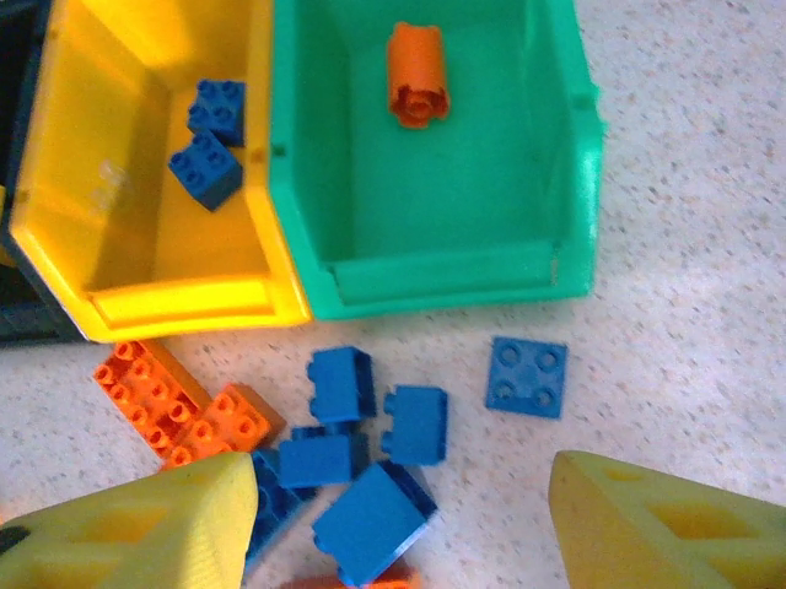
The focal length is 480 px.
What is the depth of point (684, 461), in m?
0.199
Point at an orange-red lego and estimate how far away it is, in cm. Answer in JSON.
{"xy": [160, 398], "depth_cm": 23.5}
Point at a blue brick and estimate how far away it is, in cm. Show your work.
Location: (205, 168)
Edges: (187, 147), (230, 195)
Size in pixels = sqrt((230 - 187)^2 + (195 - 147)^2) = 64 px
Actual size ≈ 3.4 cm
Depth = focal length * actual size / size in pixels = 480 * 3.4 / 64 = 25.5 cm
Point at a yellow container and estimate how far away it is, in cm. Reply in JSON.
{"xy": [140, 264], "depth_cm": 26.6}
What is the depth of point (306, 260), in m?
0.198
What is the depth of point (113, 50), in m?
0.263
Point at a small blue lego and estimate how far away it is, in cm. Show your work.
Location: (528, 368)
Edges: (489, 373), (563, 382)
Size in pixels = sqrt((563 - 489)^2 + (382 - 373)^2) = 75 px
Actual size ≈ 3.1 cm
Depth = focal length * actual size / size in pixels = 480 * 3.1 / 75 = 19.8 cm
